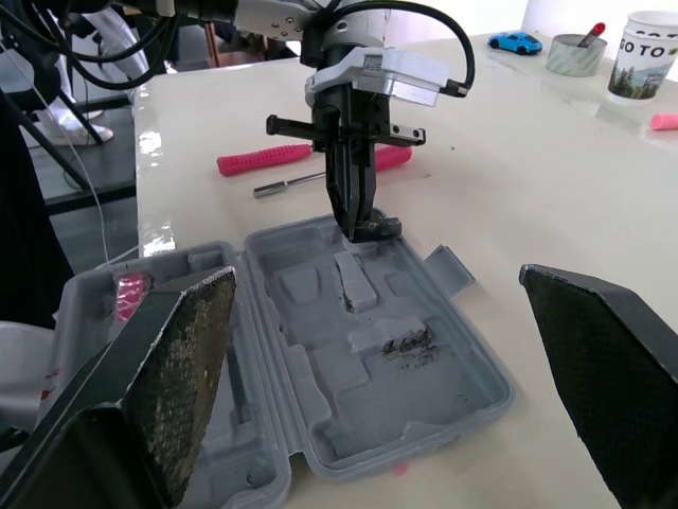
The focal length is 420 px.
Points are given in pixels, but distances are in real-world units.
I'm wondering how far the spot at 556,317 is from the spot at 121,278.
30.3 cm or so.
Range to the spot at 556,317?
It's 8.6 cm away.
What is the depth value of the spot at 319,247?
33.6 cm from the camera.
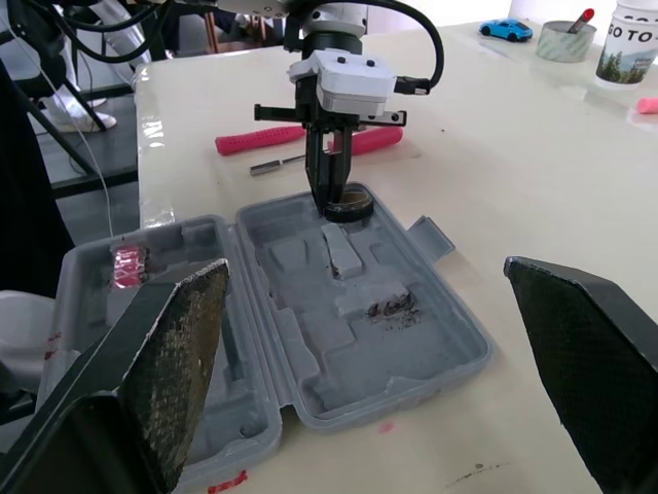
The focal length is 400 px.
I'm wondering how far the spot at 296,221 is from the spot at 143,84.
44.1 cm or so.
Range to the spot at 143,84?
It's 61.4 cm away.
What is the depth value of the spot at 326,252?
31.1 cm from the camera.
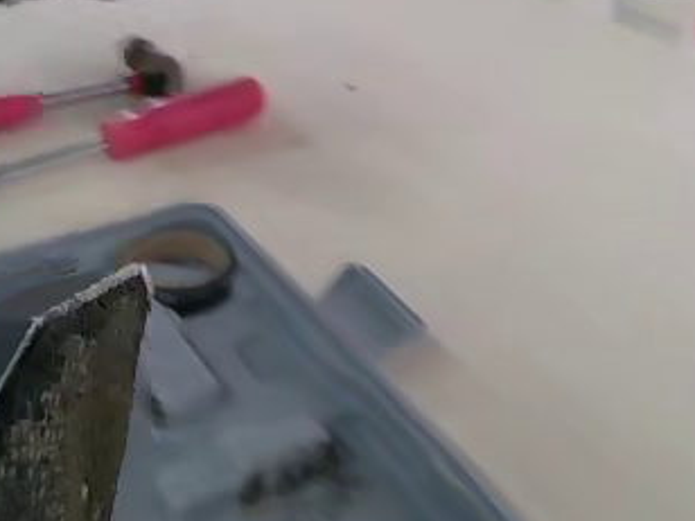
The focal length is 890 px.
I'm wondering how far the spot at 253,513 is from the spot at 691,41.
47.8 cm or so.
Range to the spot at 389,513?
It's 24.5 cm away.
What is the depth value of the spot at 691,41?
58.5 cm from the camera.
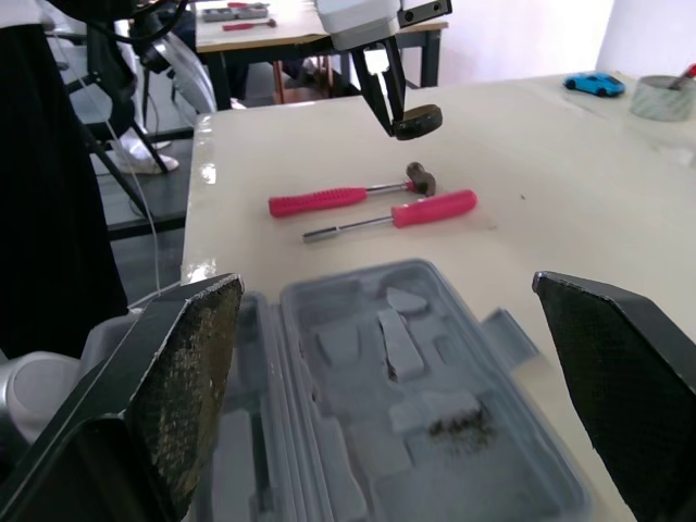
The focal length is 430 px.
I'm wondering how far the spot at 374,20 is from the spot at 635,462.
28.4 cm or so.
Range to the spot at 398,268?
It's 32.4 cm away.
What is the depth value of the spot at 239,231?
42.0 cm from the camera.
